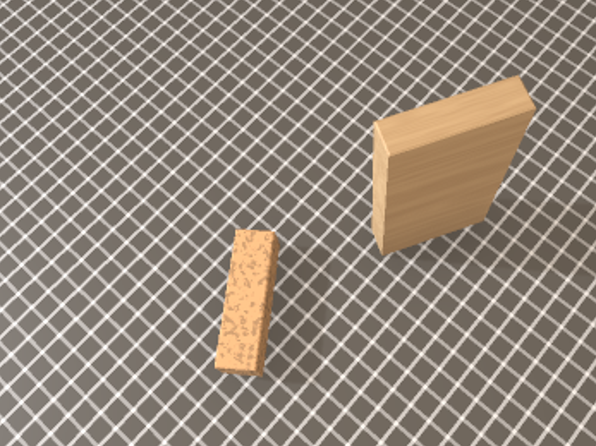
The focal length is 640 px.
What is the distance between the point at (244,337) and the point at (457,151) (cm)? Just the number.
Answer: 14.6
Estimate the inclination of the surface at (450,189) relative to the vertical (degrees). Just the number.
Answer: 0
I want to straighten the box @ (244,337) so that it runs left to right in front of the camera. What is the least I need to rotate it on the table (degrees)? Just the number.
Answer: 84
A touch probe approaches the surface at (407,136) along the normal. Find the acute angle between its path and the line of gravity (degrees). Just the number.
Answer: 0
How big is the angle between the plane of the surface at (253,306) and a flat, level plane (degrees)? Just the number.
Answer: 1
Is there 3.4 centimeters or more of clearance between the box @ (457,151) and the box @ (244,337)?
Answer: Yep.
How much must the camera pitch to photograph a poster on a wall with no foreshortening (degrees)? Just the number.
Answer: 69
